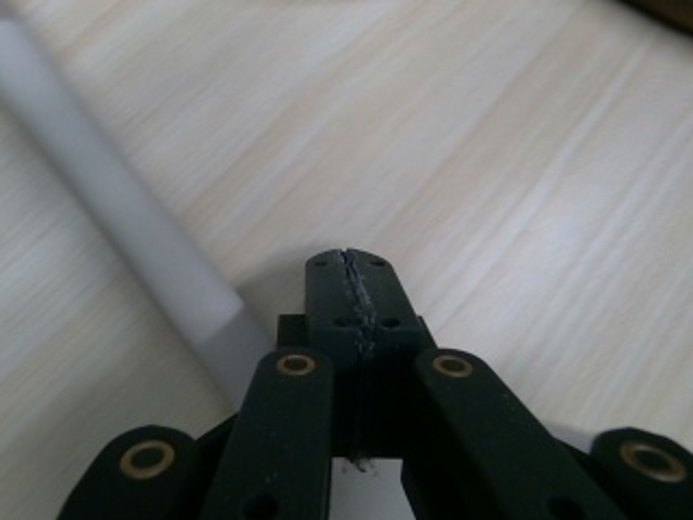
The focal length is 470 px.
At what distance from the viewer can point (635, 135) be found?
14.8 centimetres

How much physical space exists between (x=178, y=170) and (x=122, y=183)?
13 mm

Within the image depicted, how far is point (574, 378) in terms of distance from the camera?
129 millimetres

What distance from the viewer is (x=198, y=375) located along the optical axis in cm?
10.3

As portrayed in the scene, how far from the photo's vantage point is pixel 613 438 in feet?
0.205

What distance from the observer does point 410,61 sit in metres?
0.130

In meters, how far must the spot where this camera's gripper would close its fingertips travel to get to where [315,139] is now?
0.039

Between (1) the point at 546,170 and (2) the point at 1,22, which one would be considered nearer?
(2) the point at 1,22

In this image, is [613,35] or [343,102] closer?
[343,102]

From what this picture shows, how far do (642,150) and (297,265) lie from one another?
11.0 centimetres

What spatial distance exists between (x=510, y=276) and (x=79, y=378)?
0.352 feet

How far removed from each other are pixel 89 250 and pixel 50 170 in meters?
0.020

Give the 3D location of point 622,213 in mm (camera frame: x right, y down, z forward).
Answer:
(78, -13, 142)

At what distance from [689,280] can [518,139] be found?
65 mm

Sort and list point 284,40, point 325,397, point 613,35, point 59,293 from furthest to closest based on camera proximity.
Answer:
point 613,35 → point 284,40 → point 59,293 → point 325,397

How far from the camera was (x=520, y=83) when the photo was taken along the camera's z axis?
0.139 meters

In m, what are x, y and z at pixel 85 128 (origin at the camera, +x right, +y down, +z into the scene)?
(-0.060, -0.030, 0.103)

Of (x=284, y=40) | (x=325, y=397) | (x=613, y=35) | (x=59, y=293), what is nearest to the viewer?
(x=325, y=397)

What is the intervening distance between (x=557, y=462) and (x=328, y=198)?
0.258 feet

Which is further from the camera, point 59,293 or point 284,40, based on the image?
point 284,40

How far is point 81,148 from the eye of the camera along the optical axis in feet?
0.335

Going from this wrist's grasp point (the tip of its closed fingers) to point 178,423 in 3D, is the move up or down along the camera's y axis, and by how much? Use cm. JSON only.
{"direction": "down", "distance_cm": 2.8}

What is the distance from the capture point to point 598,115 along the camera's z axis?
14.5 cm

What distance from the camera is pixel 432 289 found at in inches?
4.78

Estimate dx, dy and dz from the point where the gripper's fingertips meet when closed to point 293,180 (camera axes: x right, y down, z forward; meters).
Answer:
(-0.012, -0.027, 0.002)

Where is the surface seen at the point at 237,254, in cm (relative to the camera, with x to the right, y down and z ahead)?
(-2.6, -0.1, 10.9)

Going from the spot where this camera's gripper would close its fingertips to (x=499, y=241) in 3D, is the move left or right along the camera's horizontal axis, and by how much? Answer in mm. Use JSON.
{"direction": "right", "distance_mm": 41}
